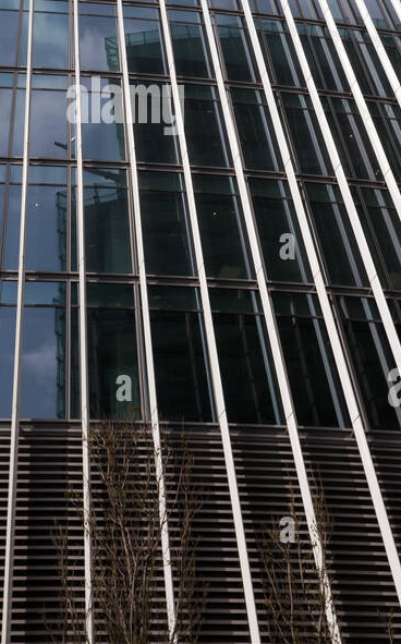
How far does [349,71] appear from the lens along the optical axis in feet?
70.1

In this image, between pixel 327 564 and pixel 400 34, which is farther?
pixel 400 34

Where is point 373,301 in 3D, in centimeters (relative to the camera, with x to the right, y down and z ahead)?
(320, -42, 1816)

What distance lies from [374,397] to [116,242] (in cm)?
532

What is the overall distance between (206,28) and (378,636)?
13.2m

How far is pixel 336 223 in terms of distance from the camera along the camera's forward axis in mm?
18981

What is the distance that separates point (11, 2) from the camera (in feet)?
68.5

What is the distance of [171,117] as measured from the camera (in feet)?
64.0

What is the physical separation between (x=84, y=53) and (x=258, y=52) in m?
4.00

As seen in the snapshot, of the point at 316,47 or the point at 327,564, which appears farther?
the point at 316,47

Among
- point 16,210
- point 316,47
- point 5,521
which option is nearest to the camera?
point 5,521

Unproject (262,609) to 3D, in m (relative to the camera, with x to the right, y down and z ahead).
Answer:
(0.82, 3.90, 14.14)

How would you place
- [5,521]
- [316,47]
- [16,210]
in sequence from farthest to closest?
[316,47]
[16,210]
[5,521]

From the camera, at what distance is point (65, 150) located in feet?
61.6

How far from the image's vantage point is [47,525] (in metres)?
14.3

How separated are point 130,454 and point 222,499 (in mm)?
1731

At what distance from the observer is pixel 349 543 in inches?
598

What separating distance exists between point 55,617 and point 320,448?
5060mm

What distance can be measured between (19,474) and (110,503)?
195 cm

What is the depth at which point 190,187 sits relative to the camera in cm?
1862

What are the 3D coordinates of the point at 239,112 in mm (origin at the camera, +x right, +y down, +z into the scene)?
(848, -4438, 19991)

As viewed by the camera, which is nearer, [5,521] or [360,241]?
[5,521]

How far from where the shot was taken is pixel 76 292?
16.9 m
